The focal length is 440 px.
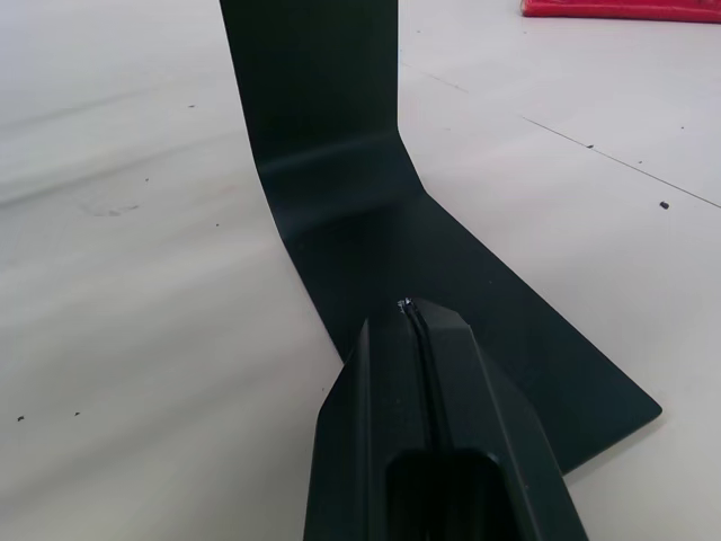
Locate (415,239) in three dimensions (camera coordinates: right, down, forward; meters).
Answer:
(0.017, -0.009, 0.133)

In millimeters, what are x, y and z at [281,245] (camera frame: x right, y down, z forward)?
(-24, -7, 138)

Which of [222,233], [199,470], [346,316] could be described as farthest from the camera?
[222,233]

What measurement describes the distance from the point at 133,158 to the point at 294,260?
101 mm

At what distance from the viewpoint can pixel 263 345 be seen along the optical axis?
11.0 centimetres

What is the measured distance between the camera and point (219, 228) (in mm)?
146

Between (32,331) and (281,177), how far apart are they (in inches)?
3.15

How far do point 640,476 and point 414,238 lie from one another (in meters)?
0.079

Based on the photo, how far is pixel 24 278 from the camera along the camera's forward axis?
13.2 cm

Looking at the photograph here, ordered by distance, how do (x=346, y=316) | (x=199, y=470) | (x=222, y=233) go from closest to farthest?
1. (x=199, y=470)
2. (x=346, y=316)
3. (x=222, y=233)

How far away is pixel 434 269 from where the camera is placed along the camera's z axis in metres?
0.123

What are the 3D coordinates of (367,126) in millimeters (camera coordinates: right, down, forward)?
(3, -46, 142)

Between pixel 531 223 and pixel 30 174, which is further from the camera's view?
pixel 30 174

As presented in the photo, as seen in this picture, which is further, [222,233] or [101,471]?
[222,233]

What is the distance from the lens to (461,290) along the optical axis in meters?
0.117

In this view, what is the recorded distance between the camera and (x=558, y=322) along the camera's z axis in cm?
10.8

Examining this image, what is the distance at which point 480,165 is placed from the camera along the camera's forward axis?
165 mm

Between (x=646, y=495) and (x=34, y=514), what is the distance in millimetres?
115

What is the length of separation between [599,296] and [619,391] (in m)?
0.029

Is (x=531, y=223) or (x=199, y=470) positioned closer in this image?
(x=199, y=470)

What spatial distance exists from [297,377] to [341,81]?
0.278ft

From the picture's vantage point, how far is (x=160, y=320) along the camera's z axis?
0.386 ft

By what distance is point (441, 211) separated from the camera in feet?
0.468
